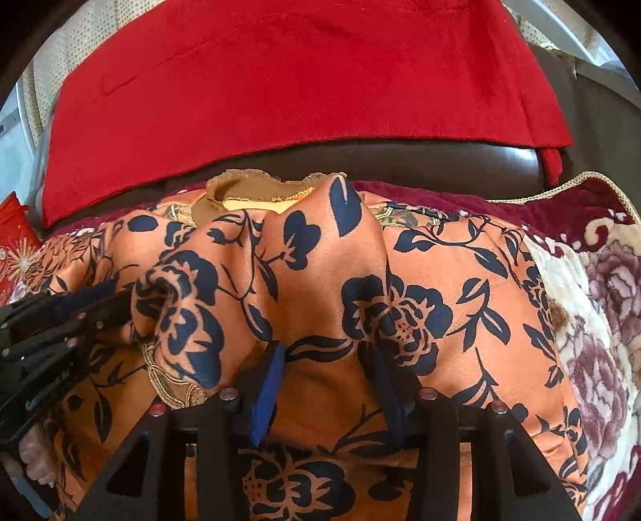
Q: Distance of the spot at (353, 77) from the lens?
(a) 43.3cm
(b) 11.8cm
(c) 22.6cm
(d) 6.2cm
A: (c) 22.6cm
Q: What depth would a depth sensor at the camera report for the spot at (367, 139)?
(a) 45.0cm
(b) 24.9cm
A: (b) 24.9cm
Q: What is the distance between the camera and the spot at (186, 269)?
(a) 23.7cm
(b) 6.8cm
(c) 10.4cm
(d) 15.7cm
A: (c) 10.4cm
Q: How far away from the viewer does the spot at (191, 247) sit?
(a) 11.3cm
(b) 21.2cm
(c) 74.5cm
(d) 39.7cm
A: (a) 11.3cm
